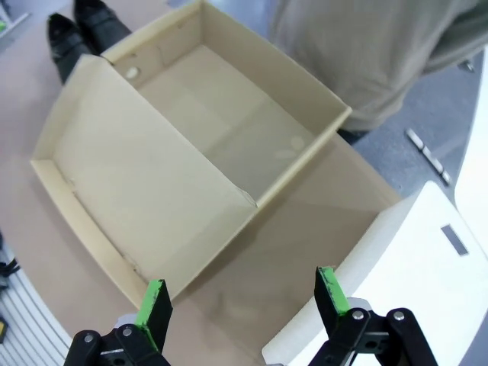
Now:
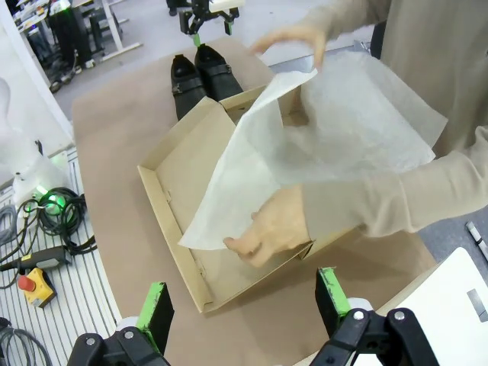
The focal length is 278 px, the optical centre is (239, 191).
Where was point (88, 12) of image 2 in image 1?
out of view
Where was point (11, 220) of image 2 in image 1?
out of view
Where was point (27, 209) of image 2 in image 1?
out of view
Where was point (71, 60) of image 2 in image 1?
out of view
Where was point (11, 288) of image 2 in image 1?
out of view
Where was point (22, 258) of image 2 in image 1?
out of view
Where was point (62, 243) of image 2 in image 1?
out of view
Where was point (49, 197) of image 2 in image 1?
out of view
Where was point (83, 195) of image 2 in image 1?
out of view
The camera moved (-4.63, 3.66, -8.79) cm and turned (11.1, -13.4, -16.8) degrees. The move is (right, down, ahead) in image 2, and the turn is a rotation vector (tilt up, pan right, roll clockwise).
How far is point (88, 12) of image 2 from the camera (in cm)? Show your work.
Same point in image 1: out of view, so can't triangulate
Depth: about 220.3 cm
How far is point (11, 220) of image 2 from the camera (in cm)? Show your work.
Same point in image 1: out of view, so can't triangulate
Depth: about 66.6 cm
